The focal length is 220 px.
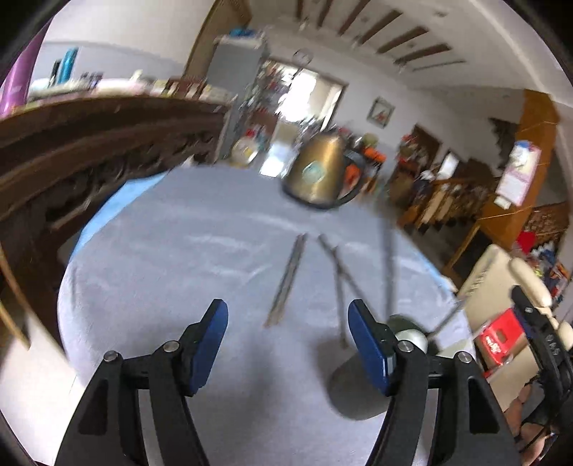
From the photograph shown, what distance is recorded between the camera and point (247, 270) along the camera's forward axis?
311 millimetres

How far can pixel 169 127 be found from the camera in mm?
427

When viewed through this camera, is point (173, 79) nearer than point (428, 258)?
Yes

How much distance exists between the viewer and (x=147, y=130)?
34.3 centimetres

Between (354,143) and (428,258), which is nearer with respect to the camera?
(428,258)

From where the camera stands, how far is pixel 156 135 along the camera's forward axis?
0.390 meters

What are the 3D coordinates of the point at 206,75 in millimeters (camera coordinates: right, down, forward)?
(-1003, -2171, 2039)

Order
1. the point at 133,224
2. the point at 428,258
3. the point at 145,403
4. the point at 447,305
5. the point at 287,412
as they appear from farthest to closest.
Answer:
the point at 428,258
the point at 447,305
the point at 133,224
the point at 287,412
the point at 145,403

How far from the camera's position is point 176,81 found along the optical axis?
1.011m

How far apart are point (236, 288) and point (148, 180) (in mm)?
344

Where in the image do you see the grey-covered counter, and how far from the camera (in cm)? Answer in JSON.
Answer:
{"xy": [179, 251], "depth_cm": 28.9}

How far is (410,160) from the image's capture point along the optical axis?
414.3cm

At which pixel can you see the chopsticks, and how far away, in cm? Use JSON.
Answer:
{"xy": [286, 279], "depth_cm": 32.5}

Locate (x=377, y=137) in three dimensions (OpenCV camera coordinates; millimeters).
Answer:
(1905, -2253, 3896)

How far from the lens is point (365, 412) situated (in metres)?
0.159

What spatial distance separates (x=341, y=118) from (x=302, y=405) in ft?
15.389

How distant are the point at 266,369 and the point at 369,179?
4301 mm

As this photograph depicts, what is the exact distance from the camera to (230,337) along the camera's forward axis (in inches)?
8.53

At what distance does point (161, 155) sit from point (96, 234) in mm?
309

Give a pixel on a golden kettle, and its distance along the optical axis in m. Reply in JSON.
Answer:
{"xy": [317, 172], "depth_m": 0.540}
